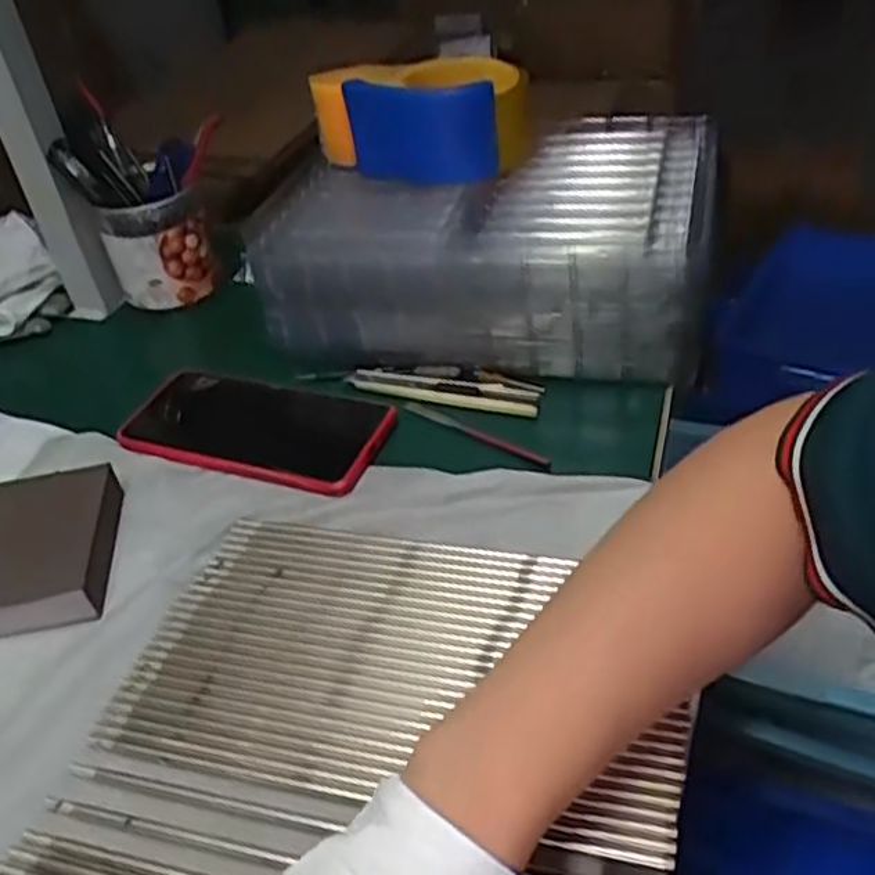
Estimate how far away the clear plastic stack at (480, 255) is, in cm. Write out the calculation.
Edges: (251, 226), (712, 253)
True size ≈ 31.7 cm
Size in the image = √((712 - 251)² + (253 - 226)²) = 462 px
Focal length ≈ 890 px
Distance = focal length × true size / size in the image = 890 × 31.7 / 462 = 61.1 cm
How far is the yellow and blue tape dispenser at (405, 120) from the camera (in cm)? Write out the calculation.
Edges: (318, 131), (528, 117)
True size ≈ 14.3 cm
Size in the image = √((528 - 318)² + (131 - 117)²) = 210 px
Distance = focal length × true size / size in the image = 890 × 14.3 / 210 = 60.6 cm
